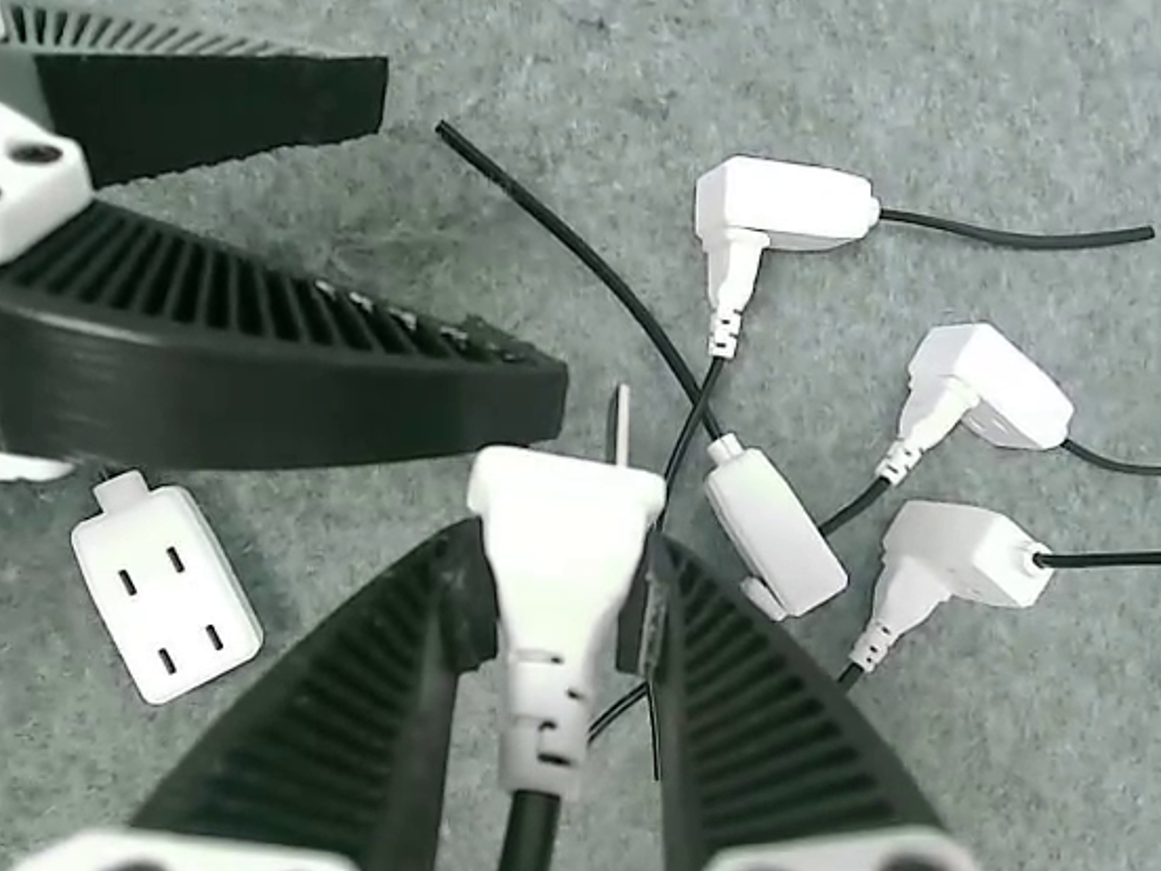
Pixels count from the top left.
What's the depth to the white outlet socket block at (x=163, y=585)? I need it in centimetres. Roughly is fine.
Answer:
I'd say 24 centimetres.
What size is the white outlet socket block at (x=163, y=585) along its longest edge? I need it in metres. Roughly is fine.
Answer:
0.06 metres or so.
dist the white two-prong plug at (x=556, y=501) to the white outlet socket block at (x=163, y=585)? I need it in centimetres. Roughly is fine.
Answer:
Just about 16 centimetres.
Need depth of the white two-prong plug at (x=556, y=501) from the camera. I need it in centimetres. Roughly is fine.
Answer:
I'd say 13 centimetres.
